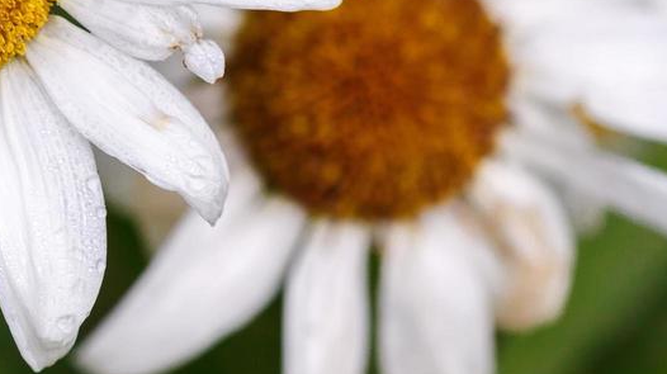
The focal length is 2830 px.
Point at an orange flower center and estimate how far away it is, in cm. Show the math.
Position in the image: (370, 91)
Endpoints: (247, 151), (501, 34)
Apparent size = sqrt((501 - 247)**2 + (151 - 34)**2) = 280 px
Real size ~ 1.6 cm
Depth = focal length * real size / apparent size = 2830 * 1.6 / 280 = 16.2 cm
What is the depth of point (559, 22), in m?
0.176
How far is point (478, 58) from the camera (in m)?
0.169
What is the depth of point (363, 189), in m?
0.167
